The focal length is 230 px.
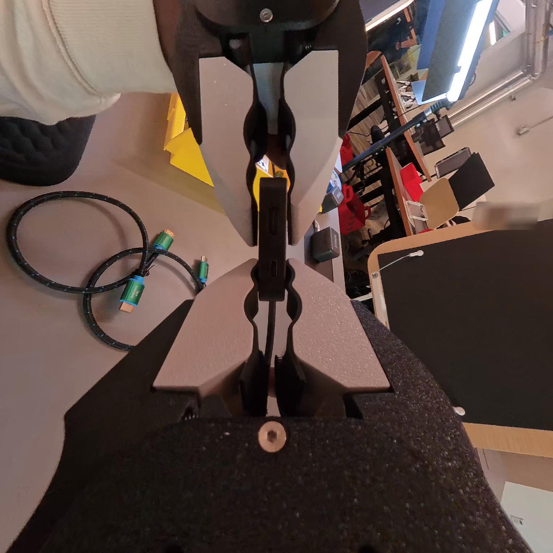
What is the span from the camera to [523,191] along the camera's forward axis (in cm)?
366.9

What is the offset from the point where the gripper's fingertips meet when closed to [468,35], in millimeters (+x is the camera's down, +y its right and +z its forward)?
(-554, 451, 398)

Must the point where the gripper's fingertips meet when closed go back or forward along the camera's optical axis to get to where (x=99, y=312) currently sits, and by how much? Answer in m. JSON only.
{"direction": "forward", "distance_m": 0.113}

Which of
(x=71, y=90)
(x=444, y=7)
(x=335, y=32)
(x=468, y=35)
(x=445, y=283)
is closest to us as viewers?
(x=335, y=32)

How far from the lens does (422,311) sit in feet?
1.305

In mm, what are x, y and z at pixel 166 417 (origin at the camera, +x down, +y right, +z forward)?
(34, -27, 57)

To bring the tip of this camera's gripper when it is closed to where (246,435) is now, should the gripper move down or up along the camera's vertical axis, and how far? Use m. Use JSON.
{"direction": "down", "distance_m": 0.043}

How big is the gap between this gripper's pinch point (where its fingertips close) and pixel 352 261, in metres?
2.501

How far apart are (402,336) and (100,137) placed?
54.2cm

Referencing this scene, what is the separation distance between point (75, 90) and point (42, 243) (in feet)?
0.490

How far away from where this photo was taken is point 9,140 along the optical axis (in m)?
0.226

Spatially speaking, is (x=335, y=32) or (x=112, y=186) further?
(x=112, y=186)

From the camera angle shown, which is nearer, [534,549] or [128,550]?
[128,550]

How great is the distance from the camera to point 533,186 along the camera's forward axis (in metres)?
3.606

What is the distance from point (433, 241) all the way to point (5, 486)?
0.608m

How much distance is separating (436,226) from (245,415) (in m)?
2.055

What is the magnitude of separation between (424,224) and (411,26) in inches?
116.85

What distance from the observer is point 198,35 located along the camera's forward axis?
112 mm

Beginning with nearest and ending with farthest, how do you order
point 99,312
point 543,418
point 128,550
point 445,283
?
point 128,550 < point 99,312 < point 543,418 < point 445,283

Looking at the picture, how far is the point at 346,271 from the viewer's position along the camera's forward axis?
2.182 metres

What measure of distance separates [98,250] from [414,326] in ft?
1.560

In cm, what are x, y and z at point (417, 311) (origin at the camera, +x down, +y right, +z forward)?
(6.1, 24.3, 40.1)

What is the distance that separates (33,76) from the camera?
0.550 ft

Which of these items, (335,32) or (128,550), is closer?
(128,550)

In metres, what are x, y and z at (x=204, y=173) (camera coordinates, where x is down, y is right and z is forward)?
(-0.172, -0.120, 0.389)

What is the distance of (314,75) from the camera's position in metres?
0.111

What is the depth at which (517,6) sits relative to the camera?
387.2 centimetres
